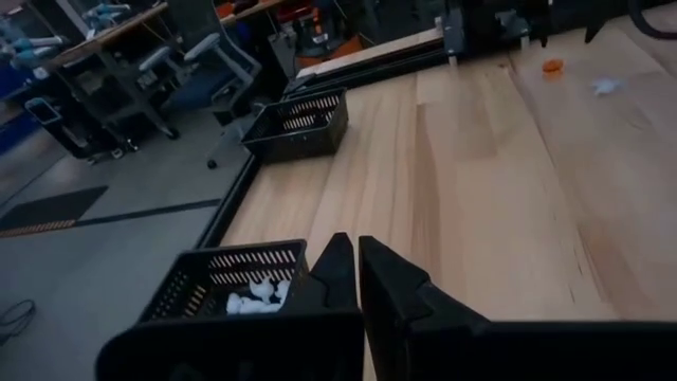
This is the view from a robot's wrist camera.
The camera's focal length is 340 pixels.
* **nearer of the spot at pixel <581, 220> and the spot at pixel <150, 236>:** the spot at pixel <581, 220>
* **nearer of the spot at pixel <657, 311> and the spot at pixel <309, 62>:** the spot at pixel <657, 311>
* **nearer of the spot at pixel <544, 253> and the spot at pixel <109, 195>:** the spot at pixel <544, 253>
* **lens-to-spot at pixel <183, 183> distance:** 8.2 feet
* **true distance the spot at pixel <183, 183> to the spot at pixel <109, 195>:** 2.8 feet
* **est. distance the spot at pixel <657, 311> to the spot at pixel <581, 220>:** 0.3 feet
